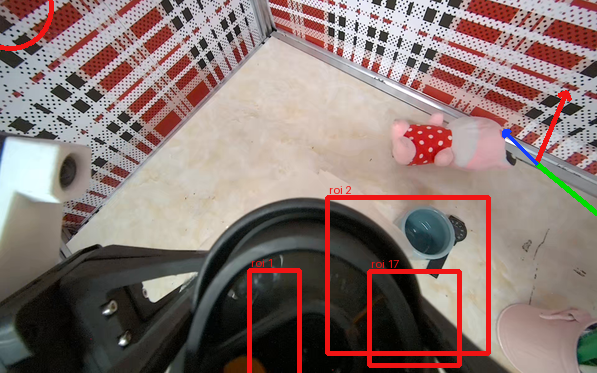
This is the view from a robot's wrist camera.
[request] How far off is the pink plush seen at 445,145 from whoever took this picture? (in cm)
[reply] About 37.4 cm.
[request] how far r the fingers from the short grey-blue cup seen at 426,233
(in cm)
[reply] About 35.8 cm.
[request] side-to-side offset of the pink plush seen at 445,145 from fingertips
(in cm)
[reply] Right: 25.6 cm.
